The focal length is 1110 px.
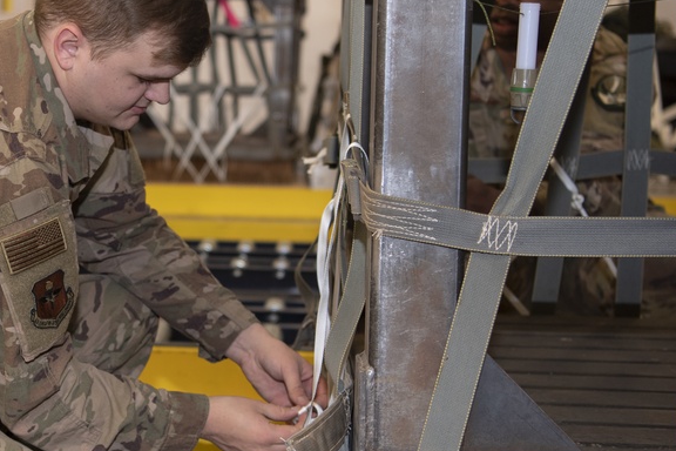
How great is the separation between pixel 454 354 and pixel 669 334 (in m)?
1.03

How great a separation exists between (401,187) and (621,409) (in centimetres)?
63

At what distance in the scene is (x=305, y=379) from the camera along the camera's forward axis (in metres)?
2.25

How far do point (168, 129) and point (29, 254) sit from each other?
18.2ft

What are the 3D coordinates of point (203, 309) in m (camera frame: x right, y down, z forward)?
(-0.29, 0.18, 2.34)

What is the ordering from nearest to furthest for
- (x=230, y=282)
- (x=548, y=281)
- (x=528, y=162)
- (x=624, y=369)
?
(x=528, y=162) < (x=624, y=369) < (x=548, y=281) < (x=230, y=282)

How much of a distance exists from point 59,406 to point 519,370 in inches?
33.6

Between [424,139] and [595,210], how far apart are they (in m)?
1.81

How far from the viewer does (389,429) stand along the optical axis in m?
1.60

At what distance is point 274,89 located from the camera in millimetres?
7053

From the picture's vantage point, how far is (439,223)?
4.98ft

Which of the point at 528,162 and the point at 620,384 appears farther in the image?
the point at 620,384

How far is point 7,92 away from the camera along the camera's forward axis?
5.86 feet

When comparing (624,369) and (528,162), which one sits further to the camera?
(624,369)

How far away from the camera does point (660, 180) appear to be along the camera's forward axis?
716cm

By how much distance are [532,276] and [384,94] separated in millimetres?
1877

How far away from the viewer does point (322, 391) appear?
79.9 inches

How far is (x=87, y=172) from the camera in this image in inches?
80.0

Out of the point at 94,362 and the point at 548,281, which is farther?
the point at 548,281

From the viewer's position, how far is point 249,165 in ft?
23.9

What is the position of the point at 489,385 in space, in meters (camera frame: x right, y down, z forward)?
(0.22, 0.24, 1.64)

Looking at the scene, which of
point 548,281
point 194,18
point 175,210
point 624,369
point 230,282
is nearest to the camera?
point 194,18

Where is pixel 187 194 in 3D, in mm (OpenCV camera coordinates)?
(-762, -158, 5558)
